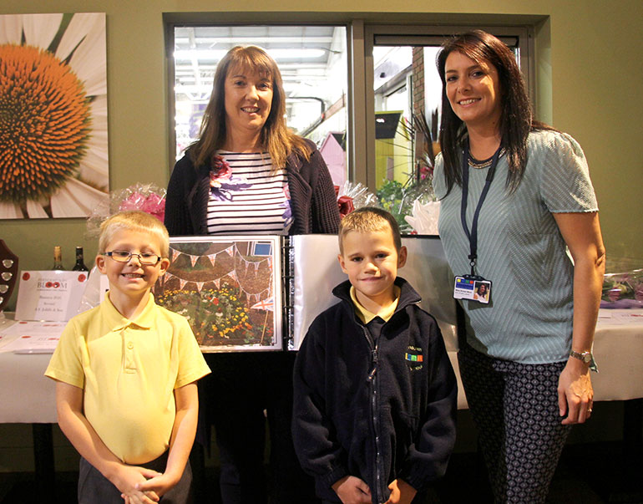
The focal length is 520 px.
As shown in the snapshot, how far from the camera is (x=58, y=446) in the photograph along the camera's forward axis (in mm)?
2650

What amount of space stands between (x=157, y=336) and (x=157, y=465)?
32cm

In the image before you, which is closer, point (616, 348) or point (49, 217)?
point (616, 348)

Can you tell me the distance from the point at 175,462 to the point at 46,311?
1.41m

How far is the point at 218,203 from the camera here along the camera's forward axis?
5.54ft

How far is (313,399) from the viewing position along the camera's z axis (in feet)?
4.46

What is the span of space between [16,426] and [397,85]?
2804mm

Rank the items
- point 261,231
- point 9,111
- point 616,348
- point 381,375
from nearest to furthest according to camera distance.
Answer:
point 381,375 < point 261,231 < point 616,348 < point 9,111

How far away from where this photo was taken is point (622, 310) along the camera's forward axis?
7.57ft

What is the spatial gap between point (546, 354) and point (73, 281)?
2.04 meters

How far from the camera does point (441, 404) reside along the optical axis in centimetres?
133

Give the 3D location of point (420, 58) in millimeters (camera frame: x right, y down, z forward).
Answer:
(600, -1174, 3176)

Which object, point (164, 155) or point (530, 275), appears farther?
point (164, 155)

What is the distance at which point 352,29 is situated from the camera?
303cm

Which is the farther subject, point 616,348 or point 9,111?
point 9,111

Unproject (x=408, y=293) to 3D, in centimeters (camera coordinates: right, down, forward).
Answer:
(23, 11, 139)

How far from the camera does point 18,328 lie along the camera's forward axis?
2.25 metres

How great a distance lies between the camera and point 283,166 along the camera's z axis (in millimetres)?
1735

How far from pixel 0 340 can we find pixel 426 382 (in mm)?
1656

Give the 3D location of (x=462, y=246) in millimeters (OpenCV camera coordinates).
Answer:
(384, -16, 1430)

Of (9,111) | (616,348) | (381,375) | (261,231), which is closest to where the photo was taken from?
(381,375)

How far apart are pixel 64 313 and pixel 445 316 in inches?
67.6

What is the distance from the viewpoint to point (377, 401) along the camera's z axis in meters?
1.29
